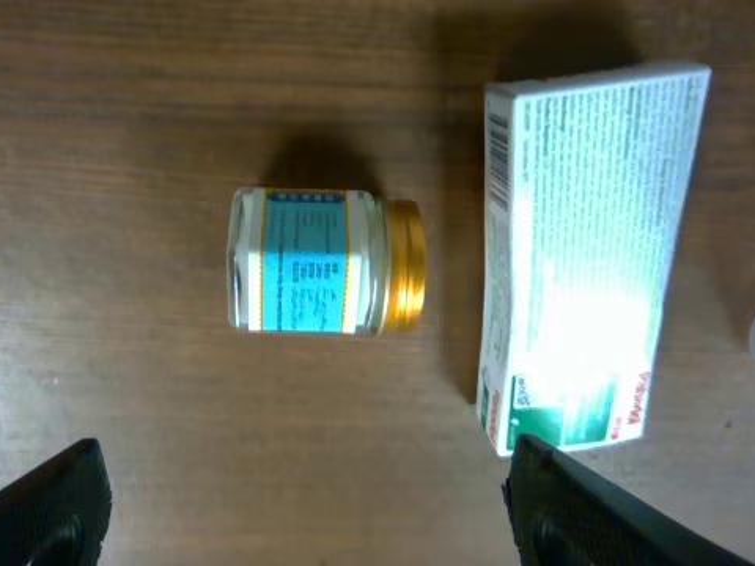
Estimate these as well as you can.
[request] To reach the white-and-green carton near (592, 134) from the image centre, should the gripper move away from or towards the image's left edge?
[reply] away from
[request] With 12 o'clock as straight ahead, which is closer to the direction of the white-and-green carton near (592, 134) for a viewer at the camera looking where it looks: 9 o'clock or 3 o'clock?
[reply] 3 o'clock
